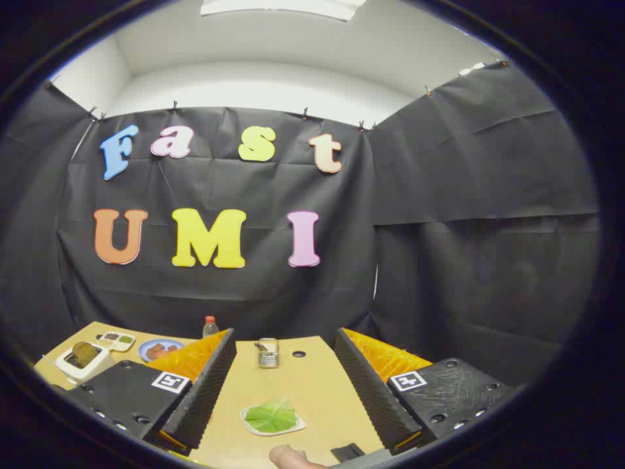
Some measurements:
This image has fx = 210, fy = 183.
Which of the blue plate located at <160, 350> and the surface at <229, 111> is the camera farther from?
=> The surface at <229, 111>
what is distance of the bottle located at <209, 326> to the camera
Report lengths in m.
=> 0.560m
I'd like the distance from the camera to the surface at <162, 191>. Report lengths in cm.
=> 80.6cm
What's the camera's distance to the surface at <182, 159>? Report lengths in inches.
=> 33.1in
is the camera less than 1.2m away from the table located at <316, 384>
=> Yes
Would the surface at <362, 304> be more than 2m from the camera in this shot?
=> No
